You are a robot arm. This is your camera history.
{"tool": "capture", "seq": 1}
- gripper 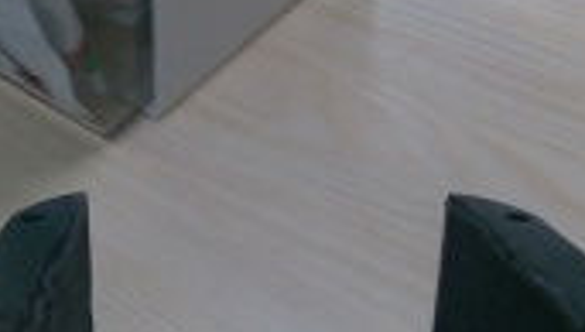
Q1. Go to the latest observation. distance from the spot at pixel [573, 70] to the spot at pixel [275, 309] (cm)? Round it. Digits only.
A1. 13

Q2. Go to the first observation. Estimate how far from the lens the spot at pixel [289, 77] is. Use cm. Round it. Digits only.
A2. 26

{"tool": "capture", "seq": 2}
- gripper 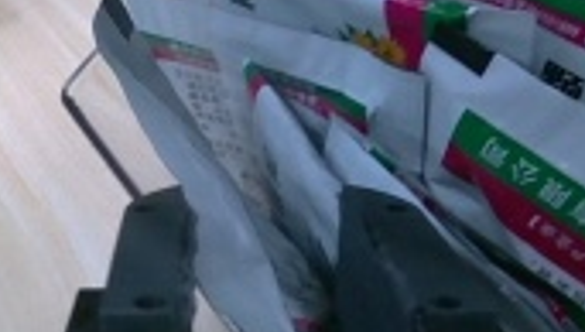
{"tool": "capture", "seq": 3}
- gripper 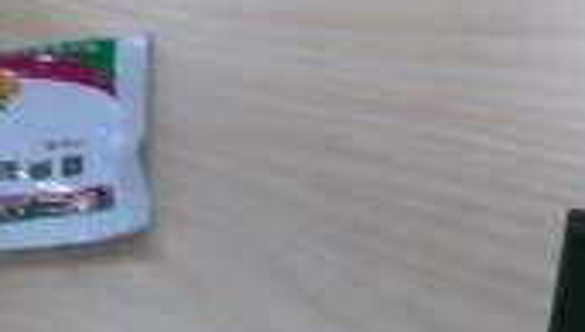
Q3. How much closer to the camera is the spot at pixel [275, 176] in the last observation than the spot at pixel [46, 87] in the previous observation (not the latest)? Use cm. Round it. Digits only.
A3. 8

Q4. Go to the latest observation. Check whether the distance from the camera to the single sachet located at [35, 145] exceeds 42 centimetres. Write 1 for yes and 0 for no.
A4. 0

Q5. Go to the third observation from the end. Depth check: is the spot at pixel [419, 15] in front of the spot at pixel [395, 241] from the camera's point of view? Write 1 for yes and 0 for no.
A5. 0

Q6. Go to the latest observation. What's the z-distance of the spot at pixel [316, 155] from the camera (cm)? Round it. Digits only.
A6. 21

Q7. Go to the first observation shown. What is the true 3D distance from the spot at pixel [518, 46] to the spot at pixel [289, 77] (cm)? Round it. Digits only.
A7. 8

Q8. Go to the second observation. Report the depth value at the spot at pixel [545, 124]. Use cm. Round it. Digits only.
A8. 11

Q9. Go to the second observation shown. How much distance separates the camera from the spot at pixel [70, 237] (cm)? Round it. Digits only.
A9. 23

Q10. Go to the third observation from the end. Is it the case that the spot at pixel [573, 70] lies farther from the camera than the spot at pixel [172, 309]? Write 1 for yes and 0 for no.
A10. 1

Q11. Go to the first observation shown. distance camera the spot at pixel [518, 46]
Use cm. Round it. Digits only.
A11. 26

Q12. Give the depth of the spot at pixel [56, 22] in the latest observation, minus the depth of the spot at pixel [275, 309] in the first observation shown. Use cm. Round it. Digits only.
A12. 5

